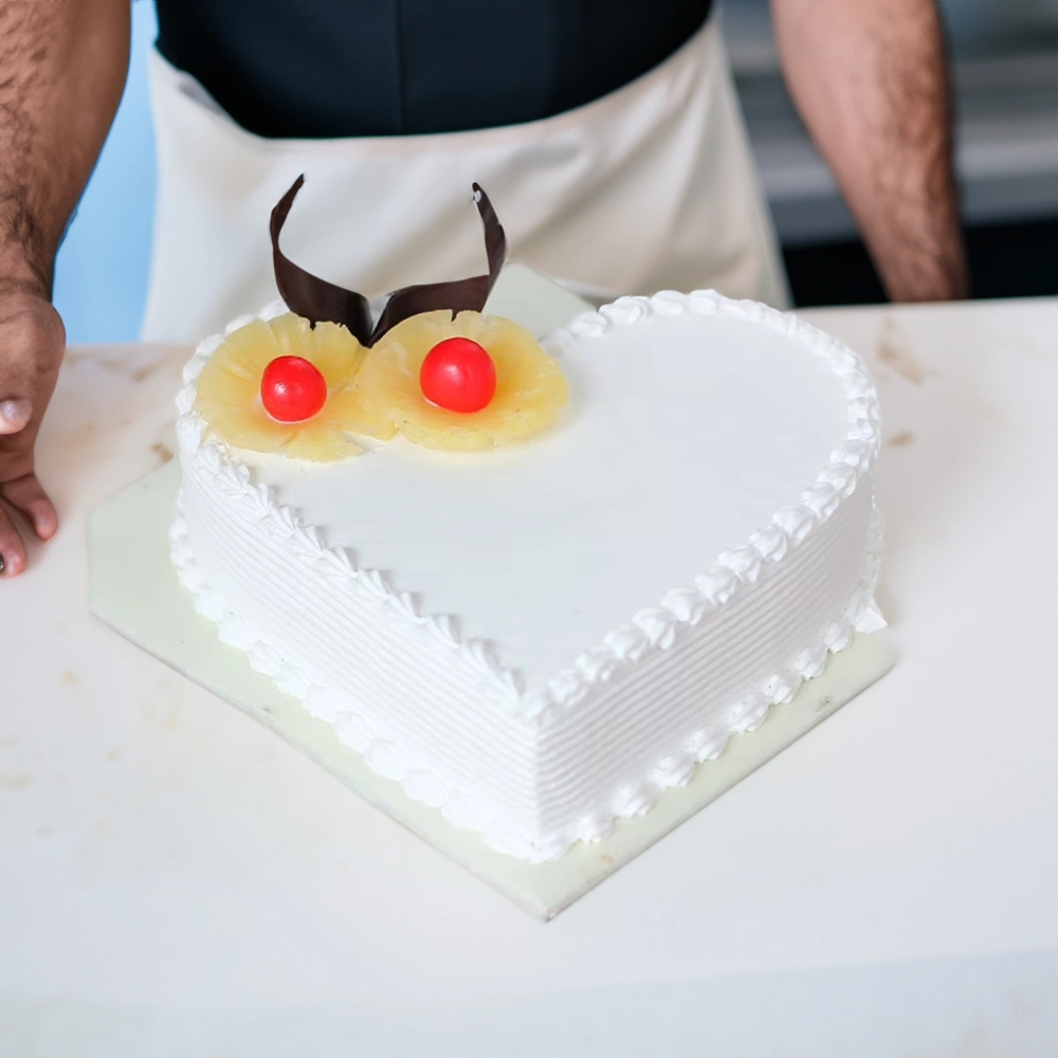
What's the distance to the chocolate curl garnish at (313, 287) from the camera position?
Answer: 80.4 centimetres.
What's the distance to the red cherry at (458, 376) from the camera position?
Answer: 78.3 centimetres.
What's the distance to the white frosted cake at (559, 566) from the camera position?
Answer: 75.5 centimetres.
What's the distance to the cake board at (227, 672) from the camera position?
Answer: 81.7 centimetres.
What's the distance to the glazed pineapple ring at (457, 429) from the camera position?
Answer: 78.7 centimetres.
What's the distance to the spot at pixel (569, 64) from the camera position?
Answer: 97.2 centimetres.
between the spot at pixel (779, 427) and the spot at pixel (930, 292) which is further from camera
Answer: The spot at pixel (930, 292).
